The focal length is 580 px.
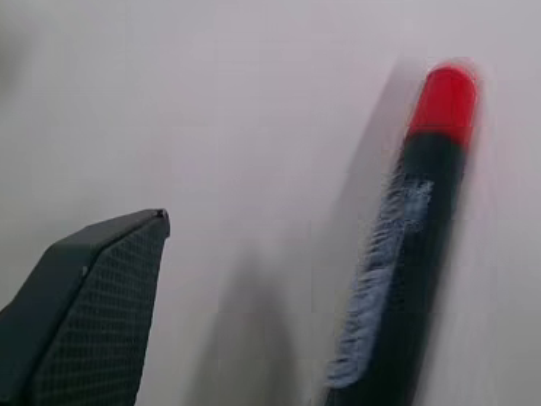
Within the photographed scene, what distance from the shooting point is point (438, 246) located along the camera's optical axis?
0.386 ft

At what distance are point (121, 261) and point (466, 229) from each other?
0.274ft

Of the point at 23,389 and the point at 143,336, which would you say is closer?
the point at 23,389

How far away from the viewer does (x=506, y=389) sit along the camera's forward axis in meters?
0.11

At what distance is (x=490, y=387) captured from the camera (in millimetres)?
111

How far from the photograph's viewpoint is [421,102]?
0.483 feet

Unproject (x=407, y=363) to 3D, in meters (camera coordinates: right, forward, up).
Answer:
(0.025, 0.104, -0.029)

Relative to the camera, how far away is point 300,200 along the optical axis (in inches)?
5.39

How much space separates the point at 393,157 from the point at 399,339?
5.5 centimetres

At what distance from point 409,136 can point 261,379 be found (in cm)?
6.8

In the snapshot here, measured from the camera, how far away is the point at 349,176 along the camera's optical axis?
0.463ft

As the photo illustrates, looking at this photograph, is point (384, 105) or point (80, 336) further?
point (384, 105)

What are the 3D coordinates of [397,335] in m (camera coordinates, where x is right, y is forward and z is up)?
(0.024, 0.106, -0.025)

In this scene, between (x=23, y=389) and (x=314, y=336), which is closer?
(x=23, y=389)

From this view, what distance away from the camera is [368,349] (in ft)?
0.34

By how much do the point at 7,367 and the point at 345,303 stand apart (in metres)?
0.08

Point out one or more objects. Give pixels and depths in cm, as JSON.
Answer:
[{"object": "red marker", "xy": [387, 285], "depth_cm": 11.2}]

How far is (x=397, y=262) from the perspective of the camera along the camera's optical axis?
115mm
